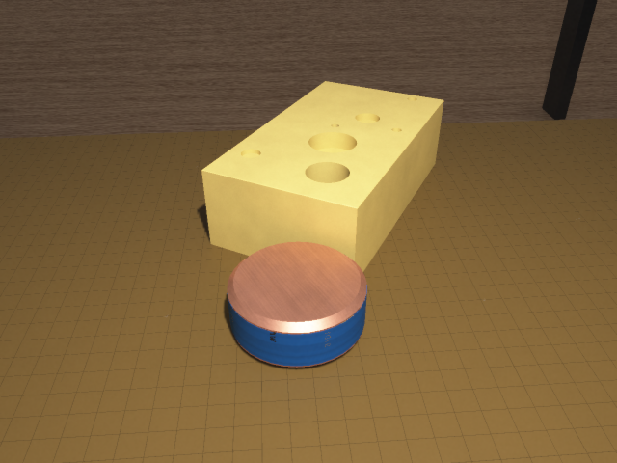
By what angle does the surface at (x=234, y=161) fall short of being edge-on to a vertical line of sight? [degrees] 90
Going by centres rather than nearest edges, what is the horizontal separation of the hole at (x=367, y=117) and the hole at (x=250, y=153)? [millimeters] 114
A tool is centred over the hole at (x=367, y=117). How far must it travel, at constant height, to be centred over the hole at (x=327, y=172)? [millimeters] 103
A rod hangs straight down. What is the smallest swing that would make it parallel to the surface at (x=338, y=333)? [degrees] 0
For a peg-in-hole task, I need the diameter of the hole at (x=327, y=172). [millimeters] 31
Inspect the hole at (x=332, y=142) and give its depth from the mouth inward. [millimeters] 14
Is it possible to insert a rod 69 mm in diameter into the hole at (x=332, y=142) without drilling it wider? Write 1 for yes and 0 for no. 0
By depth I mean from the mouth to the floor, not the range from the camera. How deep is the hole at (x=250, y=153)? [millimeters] 3
